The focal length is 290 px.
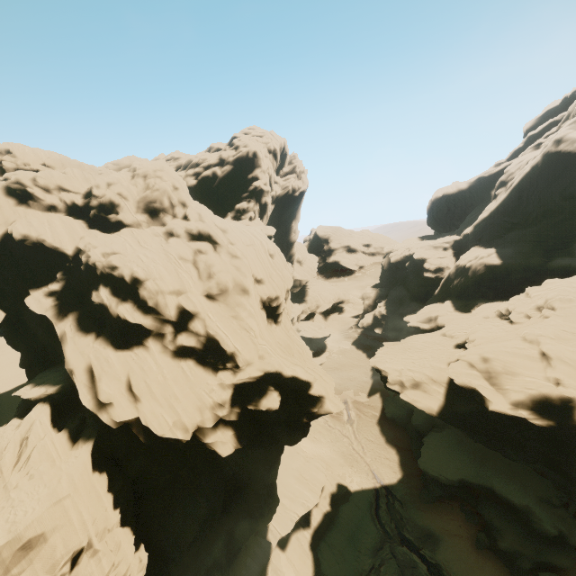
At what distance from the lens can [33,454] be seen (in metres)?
19.3

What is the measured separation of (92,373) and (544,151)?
228ft

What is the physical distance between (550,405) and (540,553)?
14.4m

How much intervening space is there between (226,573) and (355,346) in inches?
1824

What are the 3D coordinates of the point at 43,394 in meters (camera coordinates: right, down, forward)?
(-20.19, 8.81, 23.80)

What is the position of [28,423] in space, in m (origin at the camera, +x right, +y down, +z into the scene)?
(-19.40, 10.12, 21.52)

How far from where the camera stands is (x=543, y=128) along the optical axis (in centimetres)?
5856

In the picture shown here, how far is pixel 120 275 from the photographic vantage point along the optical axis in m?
28.2

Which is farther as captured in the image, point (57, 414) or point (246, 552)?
point (246, 552)

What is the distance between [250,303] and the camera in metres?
29.7

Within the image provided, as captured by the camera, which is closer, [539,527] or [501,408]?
[501,408]

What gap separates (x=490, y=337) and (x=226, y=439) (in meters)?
29.7

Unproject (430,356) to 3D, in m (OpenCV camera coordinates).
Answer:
(16.64, 8.03, 33.59)

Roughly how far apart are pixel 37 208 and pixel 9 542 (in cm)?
3298

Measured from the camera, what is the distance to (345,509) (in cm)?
3541

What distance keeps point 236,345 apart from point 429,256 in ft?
158

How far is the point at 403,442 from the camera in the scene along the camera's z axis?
42719mm

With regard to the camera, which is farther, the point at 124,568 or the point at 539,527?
the point at 539,527

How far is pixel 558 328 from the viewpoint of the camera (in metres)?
27.5

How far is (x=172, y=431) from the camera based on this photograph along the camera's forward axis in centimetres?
2217

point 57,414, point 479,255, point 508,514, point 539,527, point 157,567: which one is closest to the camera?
point 157,567

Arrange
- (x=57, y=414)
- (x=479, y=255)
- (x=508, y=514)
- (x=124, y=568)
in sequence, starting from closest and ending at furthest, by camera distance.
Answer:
(x=124, y=568), (x=57, y=414), (x=508, y=514), (x=479, y=255)

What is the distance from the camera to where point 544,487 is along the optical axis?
28594mm
